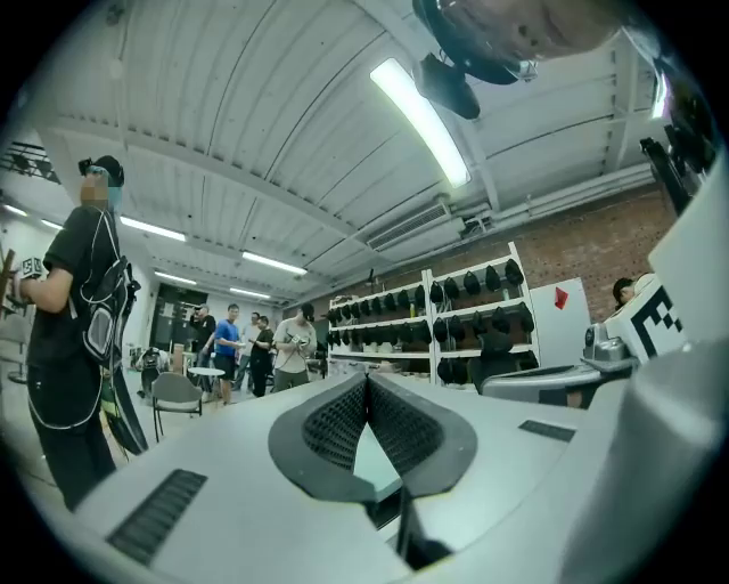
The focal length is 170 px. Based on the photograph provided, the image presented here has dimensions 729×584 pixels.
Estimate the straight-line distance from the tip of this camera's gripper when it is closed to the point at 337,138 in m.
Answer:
2.016

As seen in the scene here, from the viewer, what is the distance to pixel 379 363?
2368 millimetres

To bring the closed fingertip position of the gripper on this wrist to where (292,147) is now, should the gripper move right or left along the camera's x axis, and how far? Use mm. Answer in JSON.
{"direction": "left", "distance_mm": 762}

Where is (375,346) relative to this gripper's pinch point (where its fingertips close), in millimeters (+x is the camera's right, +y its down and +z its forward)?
(151, 791, 2375)

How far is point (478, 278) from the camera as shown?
1844 mm

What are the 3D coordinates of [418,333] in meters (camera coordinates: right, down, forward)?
(0.644, 0.527, 1.968)

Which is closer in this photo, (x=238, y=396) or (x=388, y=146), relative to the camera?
(x=388, y=146)

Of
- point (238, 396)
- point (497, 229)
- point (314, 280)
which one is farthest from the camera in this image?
point (314, 280)

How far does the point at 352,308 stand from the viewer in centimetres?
291.3

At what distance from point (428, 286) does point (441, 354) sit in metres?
0.808

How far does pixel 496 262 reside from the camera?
155.2 cm

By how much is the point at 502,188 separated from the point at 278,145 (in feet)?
9.269

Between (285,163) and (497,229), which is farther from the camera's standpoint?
(497,229)

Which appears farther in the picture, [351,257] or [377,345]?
[351,257]

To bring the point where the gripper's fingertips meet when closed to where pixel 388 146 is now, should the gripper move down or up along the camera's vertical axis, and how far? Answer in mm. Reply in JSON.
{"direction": "up", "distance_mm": 1527}

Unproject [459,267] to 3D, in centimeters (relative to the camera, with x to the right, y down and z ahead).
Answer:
(149.2, -34.7, 249.5)

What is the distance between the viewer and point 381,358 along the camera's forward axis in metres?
2.429

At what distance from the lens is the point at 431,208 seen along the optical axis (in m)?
2.026

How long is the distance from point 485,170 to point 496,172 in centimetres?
41.8

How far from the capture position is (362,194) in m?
2.111

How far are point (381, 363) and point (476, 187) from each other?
9.028 feet

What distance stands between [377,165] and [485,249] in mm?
1933

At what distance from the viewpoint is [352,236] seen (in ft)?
8.669

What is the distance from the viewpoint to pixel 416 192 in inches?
80.93

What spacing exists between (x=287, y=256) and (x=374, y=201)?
92.35 inches

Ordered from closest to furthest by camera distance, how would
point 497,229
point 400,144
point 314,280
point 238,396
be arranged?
point 400,144 < point 497,229 < point 238,396 < point 314,280

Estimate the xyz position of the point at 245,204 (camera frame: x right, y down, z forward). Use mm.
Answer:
(-1745, -1244, 2077)
